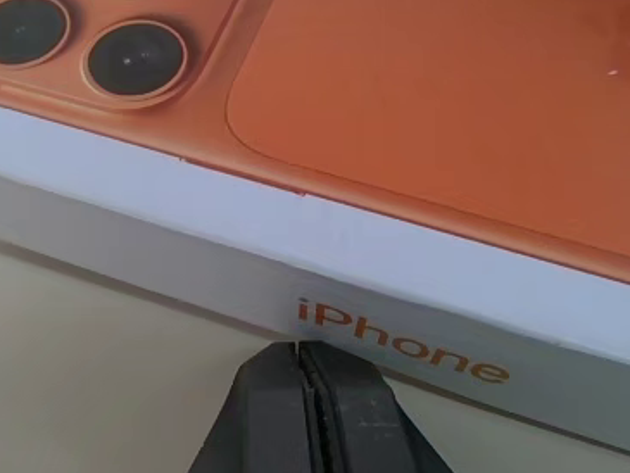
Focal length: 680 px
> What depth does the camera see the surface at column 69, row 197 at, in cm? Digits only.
8.1
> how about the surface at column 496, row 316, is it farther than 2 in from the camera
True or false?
true
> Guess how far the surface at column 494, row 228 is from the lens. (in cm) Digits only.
8.1
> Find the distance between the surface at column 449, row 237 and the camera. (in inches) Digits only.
3.2
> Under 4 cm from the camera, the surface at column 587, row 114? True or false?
false
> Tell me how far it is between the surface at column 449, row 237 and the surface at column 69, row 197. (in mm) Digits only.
45
